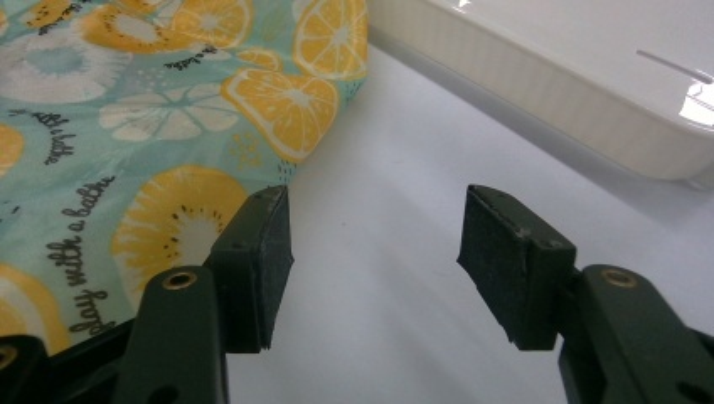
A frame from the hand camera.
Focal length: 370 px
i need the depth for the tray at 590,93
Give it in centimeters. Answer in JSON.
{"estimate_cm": 14.8}

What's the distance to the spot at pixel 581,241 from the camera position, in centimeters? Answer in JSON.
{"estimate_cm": 15.3}

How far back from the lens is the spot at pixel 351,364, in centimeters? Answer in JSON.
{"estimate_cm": 14.3}

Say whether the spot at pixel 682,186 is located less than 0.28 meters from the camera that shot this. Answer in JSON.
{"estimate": true}

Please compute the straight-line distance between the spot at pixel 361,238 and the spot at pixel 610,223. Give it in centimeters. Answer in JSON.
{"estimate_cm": 10.7}

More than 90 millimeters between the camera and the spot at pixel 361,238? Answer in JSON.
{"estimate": true}

